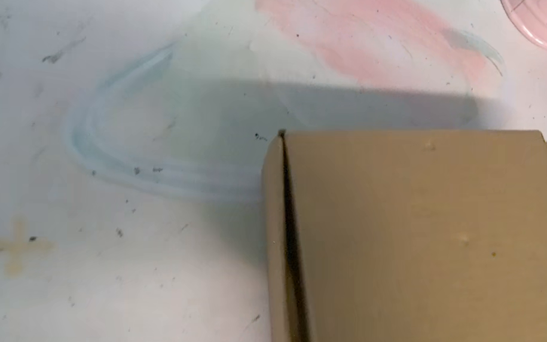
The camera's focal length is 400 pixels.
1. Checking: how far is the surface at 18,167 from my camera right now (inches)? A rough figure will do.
Close to 9 in.
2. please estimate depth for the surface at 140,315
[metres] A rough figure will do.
It's 0.20 m away.
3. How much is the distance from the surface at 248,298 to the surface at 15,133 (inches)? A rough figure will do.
I get 5 in.
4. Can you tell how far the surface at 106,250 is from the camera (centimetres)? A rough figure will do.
Around 21 cm.
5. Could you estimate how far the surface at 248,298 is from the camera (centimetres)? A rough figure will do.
Looks like 21 cm.
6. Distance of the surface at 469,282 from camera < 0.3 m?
yes
